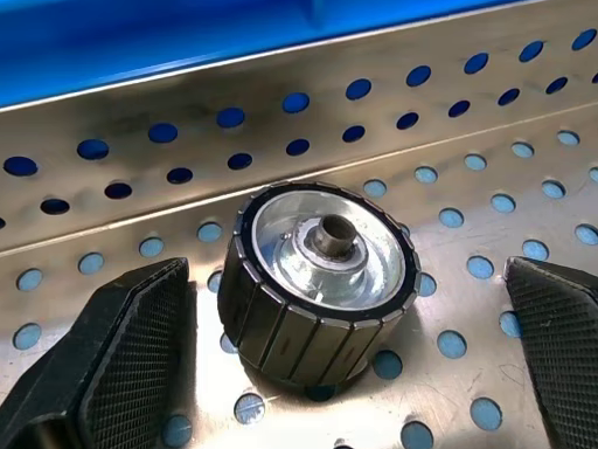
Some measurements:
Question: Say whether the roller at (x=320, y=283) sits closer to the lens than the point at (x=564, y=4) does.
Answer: Yes.

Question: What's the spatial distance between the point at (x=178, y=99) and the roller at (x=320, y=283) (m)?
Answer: The distance separating the point at (x=178, y=99) and the roller at (x=320, y=283) is roughly 0.045 m.

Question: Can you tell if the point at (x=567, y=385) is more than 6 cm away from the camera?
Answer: Yes.

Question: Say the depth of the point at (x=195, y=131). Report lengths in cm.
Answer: The camera is separated from the point at (x=195, y=131) by 9.8 cm.

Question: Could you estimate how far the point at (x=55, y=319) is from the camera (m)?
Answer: From where the picture was taken, the point at (x=55, y=319) is about 0.099 m away.

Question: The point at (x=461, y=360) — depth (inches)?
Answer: The depth of the point at (x=461, y=360) is 3.9 in.

